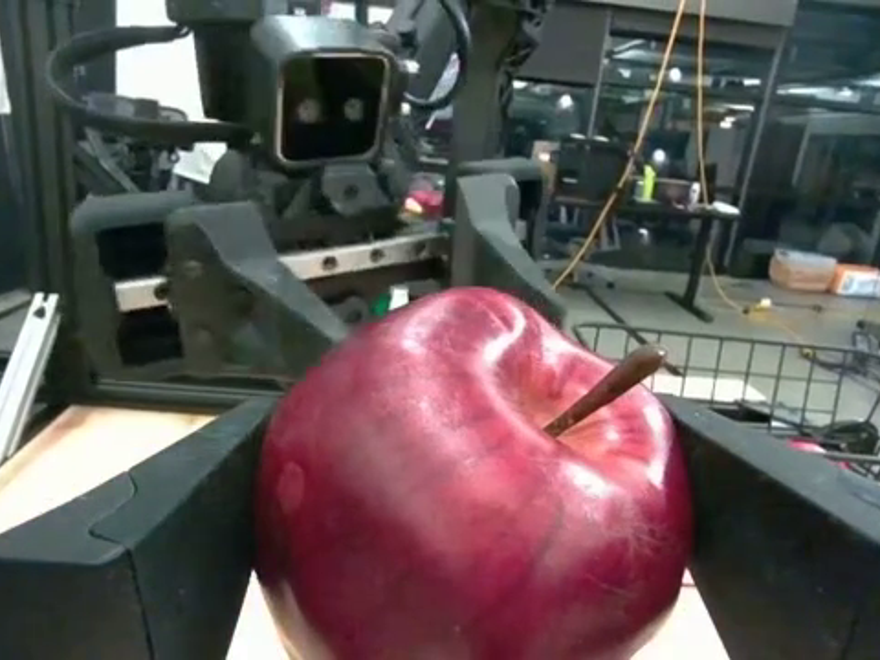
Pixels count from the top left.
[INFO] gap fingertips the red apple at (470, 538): 2 inches.
